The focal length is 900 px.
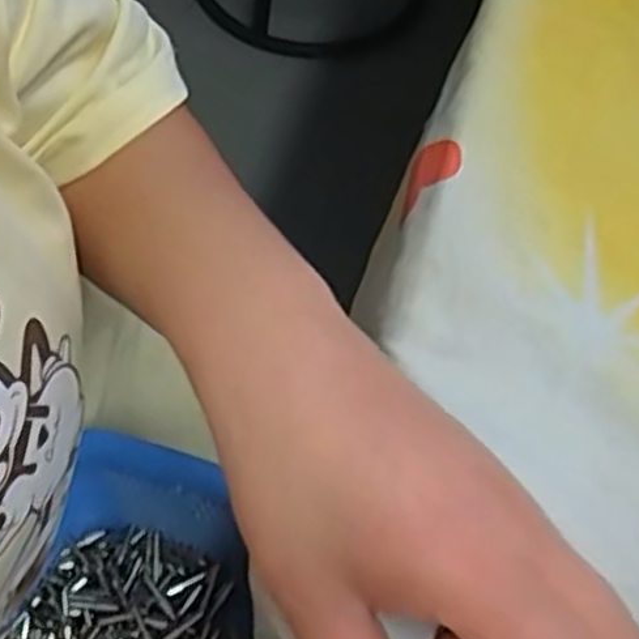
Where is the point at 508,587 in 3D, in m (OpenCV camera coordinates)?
(0.042, 0.059, 0.218)

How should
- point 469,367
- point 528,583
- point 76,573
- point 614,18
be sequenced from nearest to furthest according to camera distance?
point 528,583 → point 469,367 → point 614,18 → point 76,573

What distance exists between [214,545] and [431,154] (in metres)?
0.203

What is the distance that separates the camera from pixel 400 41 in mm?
1453

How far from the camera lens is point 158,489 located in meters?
0.413

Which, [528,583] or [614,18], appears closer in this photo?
[528,583]

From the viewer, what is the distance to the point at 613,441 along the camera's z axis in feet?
1.008

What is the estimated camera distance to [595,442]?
0.307 m

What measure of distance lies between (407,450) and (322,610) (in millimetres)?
47

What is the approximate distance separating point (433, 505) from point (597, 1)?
25.8 centimetres

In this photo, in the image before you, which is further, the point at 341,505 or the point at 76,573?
the point at 76,573

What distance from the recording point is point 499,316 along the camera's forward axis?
318 mm

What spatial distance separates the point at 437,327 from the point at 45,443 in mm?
136

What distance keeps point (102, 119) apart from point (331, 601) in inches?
7.16

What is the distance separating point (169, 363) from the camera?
1.553 ft

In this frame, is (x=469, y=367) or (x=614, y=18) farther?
(x=614, y=18)

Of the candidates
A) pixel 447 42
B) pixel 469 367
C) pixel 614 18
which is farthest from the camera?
pixel 447 42

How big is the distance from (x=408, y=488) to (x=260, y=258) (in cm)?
9.0

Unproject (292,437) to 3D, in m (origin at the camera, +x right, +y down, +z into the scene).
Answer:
(-0.007, 0.029, 0.232)

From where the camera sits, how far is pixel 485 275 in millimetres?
325

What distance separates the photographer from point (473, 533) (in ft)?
0.722

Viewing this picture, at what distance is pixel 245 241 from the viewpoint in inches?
11.30

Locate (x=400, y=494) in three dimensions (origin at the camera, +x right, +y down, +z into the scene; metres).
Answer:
(0.019, 0.040, 0.224)
